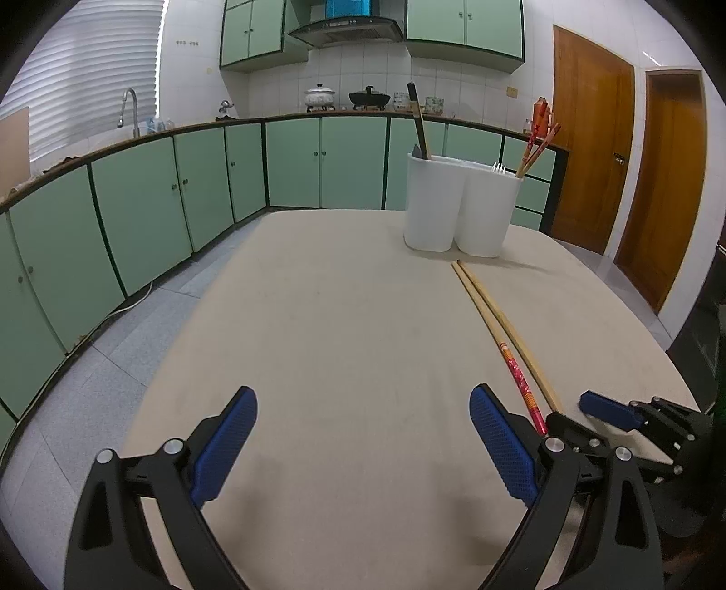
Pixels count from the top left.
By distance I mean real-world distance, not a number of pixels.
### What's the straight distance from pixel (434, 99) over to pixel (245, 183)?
1393mm

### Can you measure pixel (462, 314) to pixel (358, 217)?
279mm

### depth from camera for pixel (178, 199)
1125mm

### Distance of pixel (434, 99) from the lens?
1366mm

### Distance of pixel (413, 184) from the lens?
312mm

